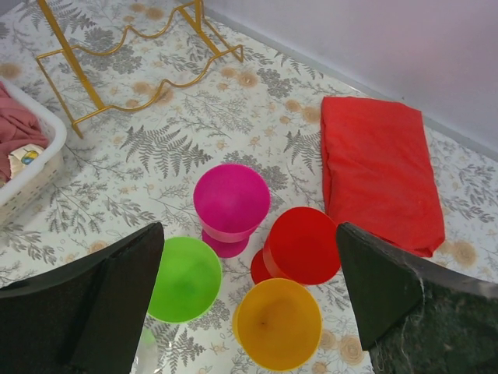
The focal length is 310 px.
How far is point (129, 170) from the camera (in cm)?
50.8
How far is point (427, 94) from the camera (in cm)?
60.8
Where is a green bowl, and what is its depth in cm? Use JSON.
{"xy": [187, 286], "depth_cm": 34.2}
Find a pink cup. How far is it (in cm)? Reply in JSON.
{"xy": [232, 200], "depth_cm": 40.2}
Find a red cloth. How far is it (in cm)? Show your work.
Location: (379, 186)
Edges: (323, 179), (433, 175)
Apparent span = √((433 − 323)² + (179 − 175)²) = 110 px
Physical span ≈ 19.8 cm
Distance from the camera = focal length × physical span ÷ apparent span = 310 × 19.8 ÷ 110 = 55.8 cm
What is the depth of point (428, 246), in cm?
49.2
